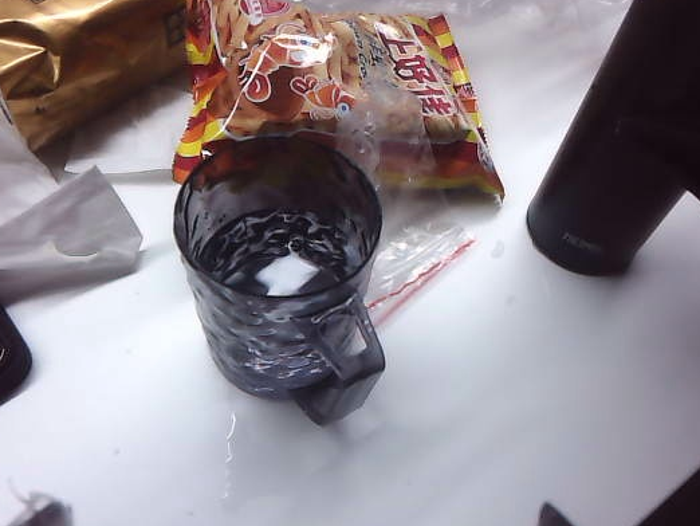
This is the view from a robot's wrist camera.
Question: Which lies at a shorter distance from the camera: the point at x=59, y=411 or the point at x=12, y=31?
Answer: point at x=59, y=411

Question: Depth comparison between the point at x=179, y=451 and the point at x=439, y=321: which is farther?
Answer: point at x=439, y=321

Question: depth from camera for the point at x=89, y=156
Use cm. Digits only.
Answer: 35.0

